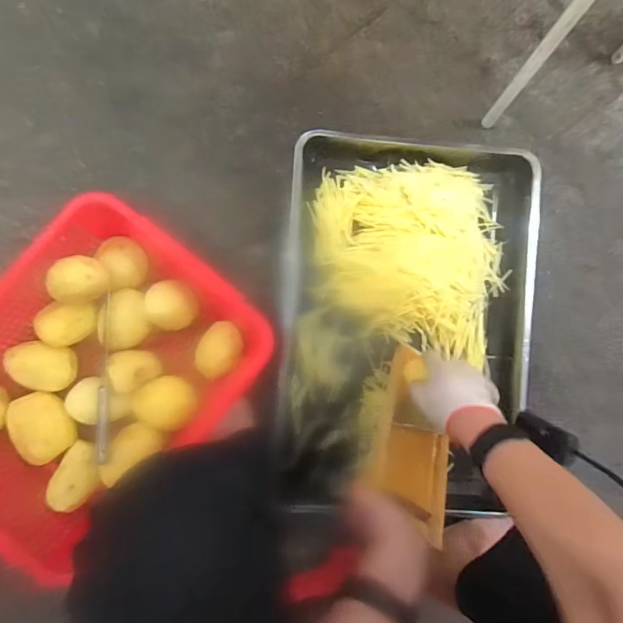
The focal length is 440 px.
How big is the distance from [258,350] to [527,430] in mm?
342

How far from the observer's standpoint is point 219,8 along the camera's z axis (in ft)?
2.276

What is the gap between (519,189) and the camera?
2.215ft

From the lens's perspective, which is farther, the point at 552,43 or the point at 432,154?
the point at 432,154

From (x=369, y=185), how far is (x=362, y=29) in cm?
27.3

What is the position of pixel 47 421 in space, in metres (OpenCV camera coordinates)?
(-0.339, 0.141, 0.560)

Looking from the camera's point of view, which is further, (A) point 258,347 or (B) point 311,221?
(B) point 311,221

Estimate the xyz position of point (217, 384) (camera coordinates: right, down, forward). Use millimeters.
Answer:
(-131, 102, 607)

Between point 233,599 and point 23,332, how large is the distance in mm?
485

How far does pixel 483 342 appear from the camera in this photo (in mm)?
686

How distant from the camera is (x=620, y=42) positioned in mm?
717

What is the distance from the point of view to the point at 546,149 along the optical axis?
2.352 ft

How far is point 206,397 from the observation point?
0.608 meters

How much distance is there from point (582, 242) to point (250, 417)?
23.96 inches

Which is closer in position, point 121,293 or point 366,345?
point 121,293

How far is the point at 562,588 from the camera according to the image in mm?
325

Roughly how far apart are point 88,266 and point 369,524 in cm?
44.4

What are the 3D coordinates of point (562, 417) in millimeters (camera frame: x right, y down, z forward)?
(411, 174, 714)

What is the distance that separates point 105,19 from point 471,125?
0.599 m

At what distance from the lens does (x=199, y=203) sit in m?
0.671

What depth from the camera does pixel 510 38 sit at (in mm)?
724
